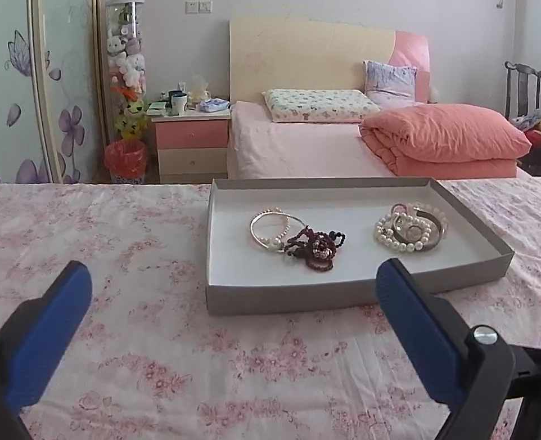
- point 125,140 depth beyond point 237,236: 160.0 centimeters.
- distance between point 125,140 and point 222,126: 64.1 centimeters.
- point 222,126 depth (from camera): 194.4 centimeters.
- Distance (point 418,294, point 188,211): 37.9 centimeters.
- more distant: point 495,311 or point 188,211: Point 188,211.
